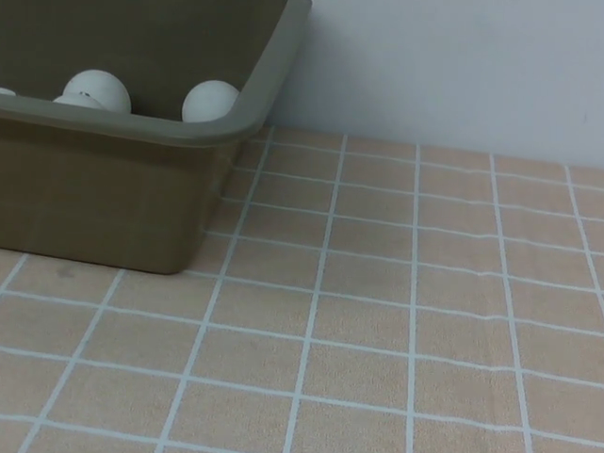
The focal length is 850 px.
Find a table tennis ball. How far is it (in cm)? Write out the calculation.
Pixel: (92, 83)
Edges: (72, 78), (129, 98)
Size in the image = √((129 − 72)² + (98 − 78)²) = 60 px
True size ≈ 3.5 cm
Depth = focal length × true size ÷ size in the image = 850 × 3.5 ÷ 60 = 49.6 cm
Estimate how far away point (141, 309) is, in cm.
39.4
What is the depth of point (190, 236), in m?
0.398
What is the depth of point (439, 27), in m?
0.525
